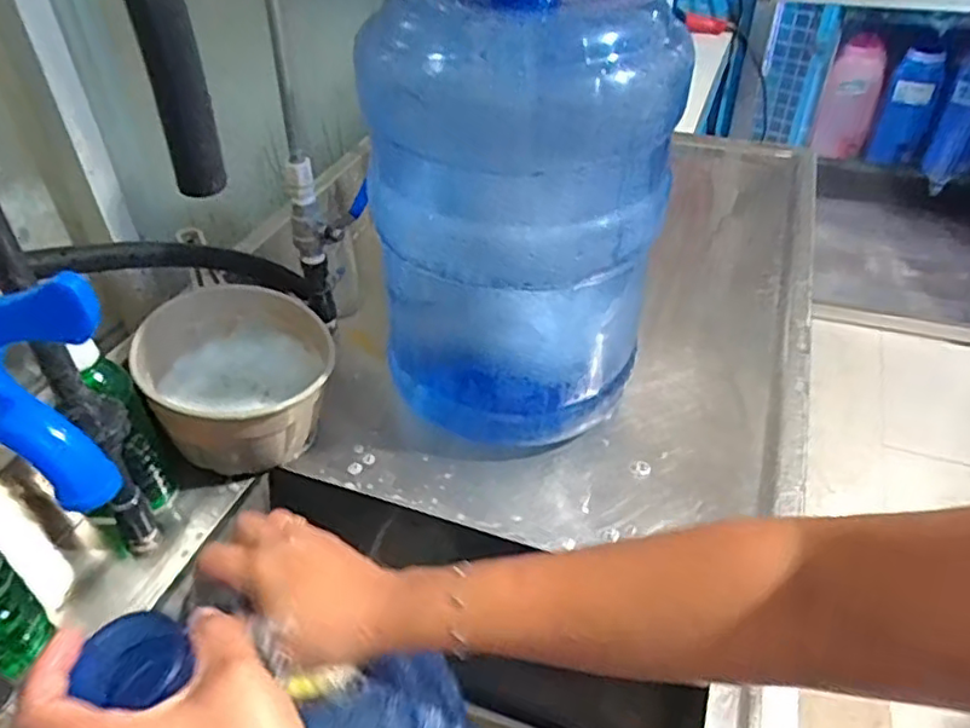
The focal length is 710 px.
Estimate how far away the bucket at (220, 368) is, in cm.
65.7
